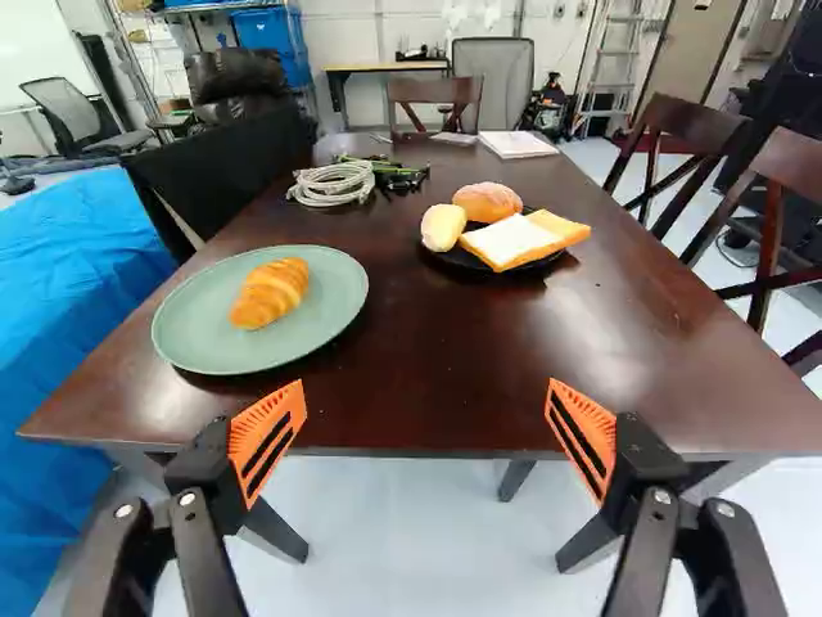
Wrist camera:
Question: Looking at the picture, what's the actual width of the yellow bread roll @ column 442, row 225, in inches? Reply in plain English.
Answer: It measures about 2.7 inches.

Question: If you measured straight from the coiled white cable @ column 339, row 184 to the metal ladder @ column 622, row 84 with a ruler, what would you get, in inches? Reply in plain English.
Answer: Looks like 193.1 inches.

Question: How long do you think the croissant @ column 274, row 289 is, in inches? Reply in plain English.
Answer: Roughly 4.5 inches at its longest.

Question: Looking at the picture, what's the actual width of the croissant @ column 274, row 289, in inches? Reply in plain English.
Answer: Somewhere near 2.7 inches.

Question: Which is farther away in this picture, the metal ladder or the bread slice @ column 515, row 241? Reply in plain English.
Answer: Looks like the metal ladder.

